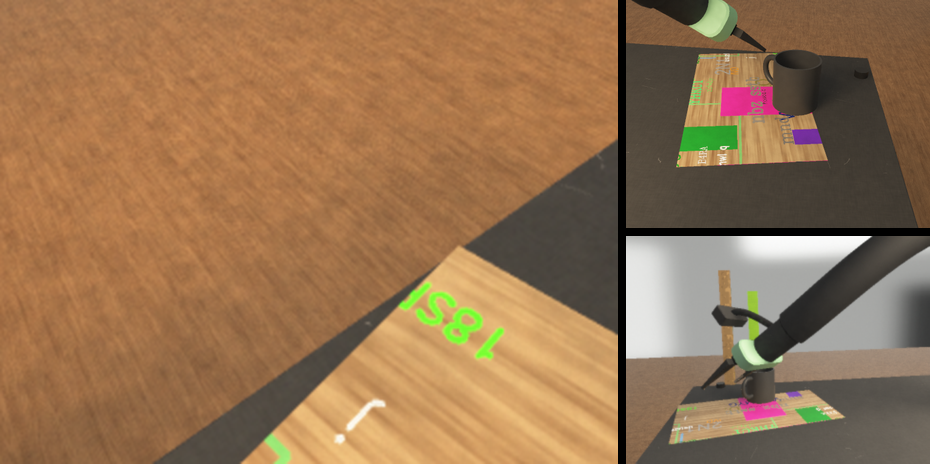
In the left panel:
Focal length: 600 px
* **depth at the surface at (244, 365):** 42 in
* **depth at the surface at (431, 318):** 10 in
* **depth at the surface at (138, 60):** 76 in
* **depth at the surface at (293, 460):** 9 in
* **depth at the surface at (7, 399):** 45 in
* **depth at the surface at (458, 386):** 9 in
